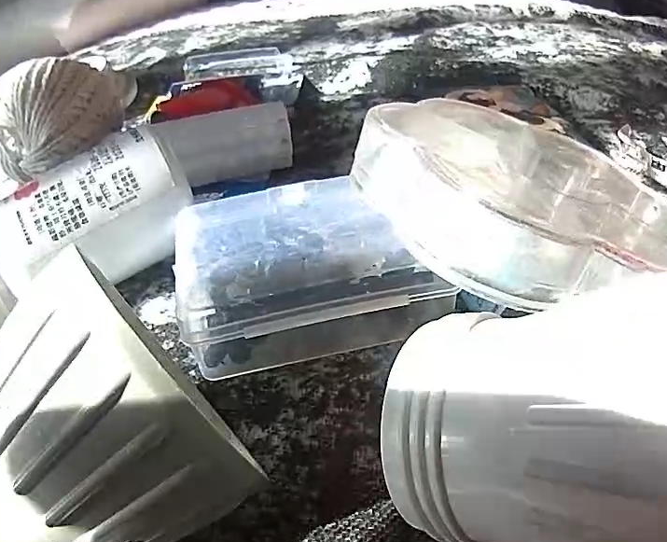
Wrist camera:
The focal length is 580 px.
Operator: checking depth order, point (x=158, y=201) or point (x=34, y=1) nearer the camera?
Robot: Point (x=158, y=201)
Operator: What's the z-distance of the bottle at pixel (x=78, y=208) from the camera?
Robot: Approximately 15.1 cm
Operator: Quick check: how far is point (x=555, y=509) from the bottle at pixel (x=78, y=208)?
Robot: Approximately 14.2 cm
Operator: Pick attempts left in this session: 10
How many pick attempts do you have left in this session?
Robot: 10 pick attempts
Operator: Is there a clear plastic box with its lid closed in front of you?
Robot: Yes, there is.
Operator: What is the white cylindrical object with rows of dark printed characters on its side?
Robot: It is a bottle with a printed label.
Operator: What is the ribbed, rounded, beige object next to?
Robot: It is next to the white container with printed text on it.
